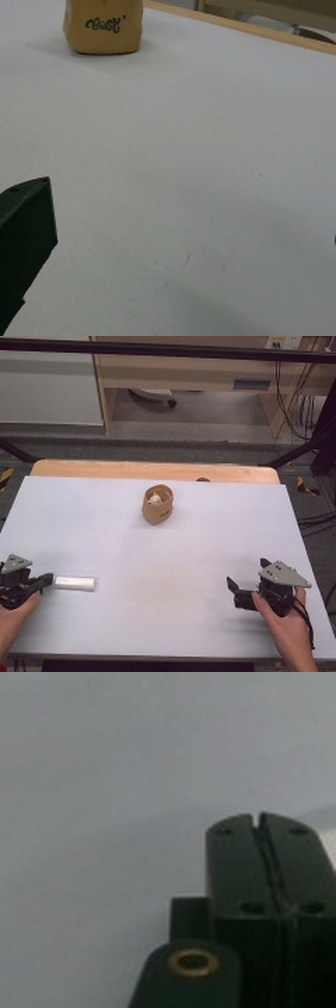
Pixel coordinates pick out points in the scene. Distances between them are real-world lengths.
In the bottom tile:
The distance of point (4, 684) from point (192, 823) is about 6 cm.
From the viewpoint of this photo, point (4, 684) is 14 cm away.
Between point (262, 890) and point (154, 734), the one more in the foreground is point (262, 890).
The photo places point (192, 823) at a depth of 13 cm.
